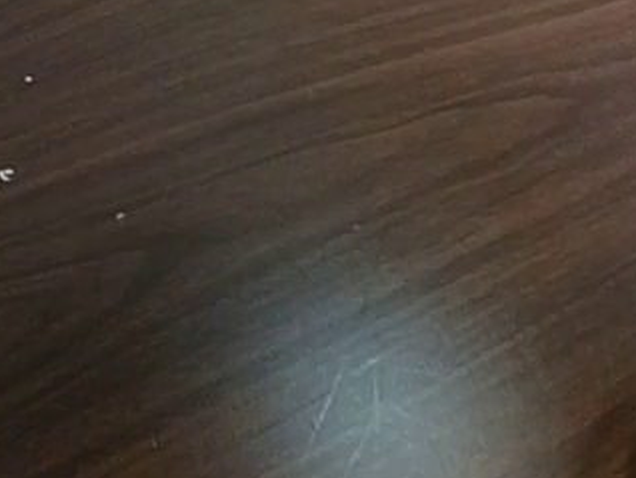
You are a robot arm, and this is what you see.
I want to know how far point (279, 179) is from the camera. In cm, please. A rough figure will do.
~27 cm.
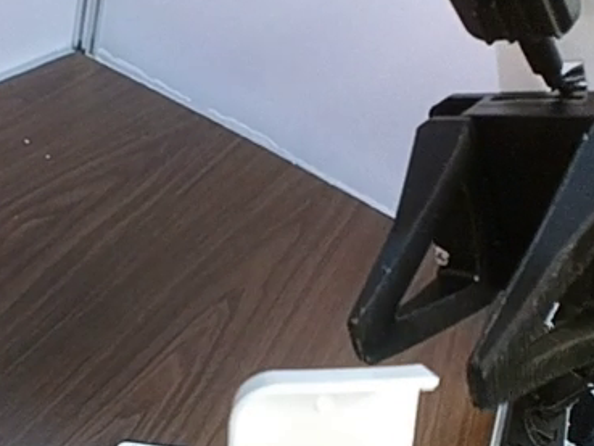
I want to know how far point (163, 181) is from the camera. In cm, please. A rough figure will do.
~58 cm.
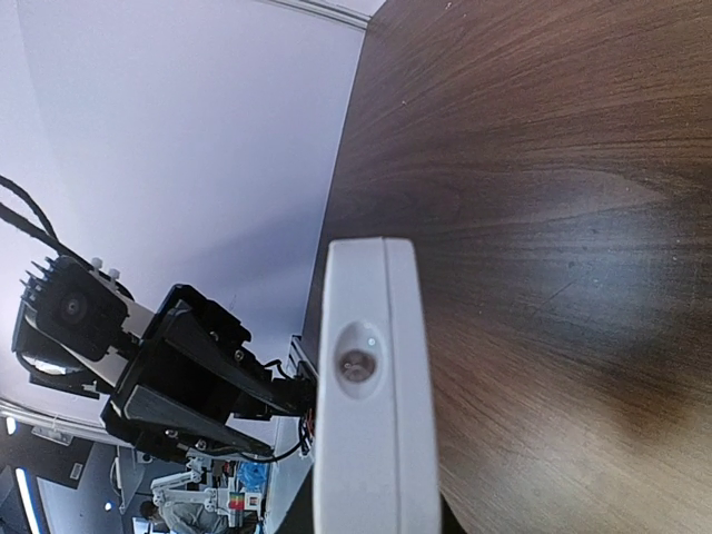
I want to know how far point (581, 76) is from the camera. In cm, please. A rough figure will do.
~19 cm.
